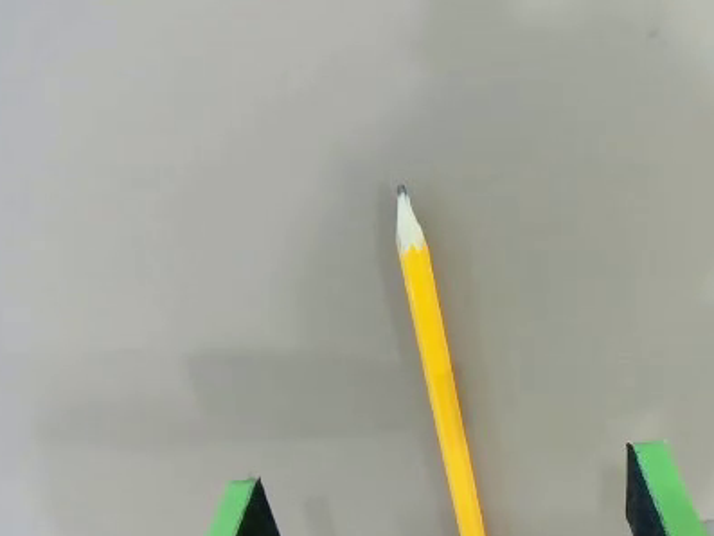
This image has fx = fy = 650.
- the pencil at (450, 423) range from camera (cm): 17.4
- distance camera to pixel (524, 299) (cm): 16.7
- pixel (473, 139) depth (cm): 15.7
